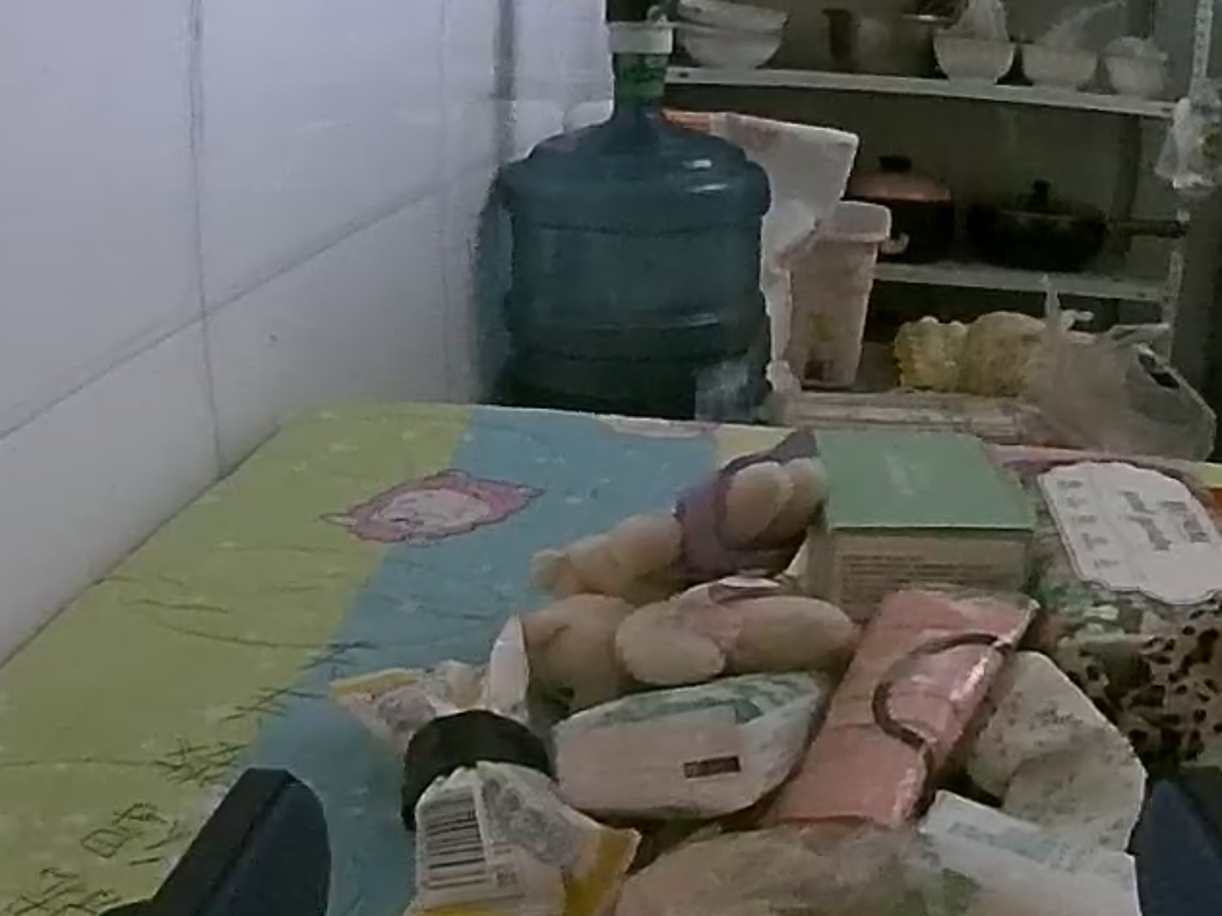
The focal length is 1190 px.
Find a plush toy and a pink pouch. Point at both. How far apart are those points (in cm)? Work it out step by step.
Plush toy: at (744, 622), depth: about 33.0 cm
Pink pouch: at (926, 665), depth: about 31.1 cm
Offset in the image plane: about 4.9 cm
Depth offset = 33.0 - 31.1 = 1.9 cm
Distance = sqrt(offset in the image plane^2 + depth offset^2) = sqrt(4.9^2 + 1.9^2) = 5.3 cm
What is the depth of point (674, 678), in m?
0.331
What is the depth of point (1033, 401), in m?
1.298
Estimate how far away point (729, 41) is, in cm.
205.2
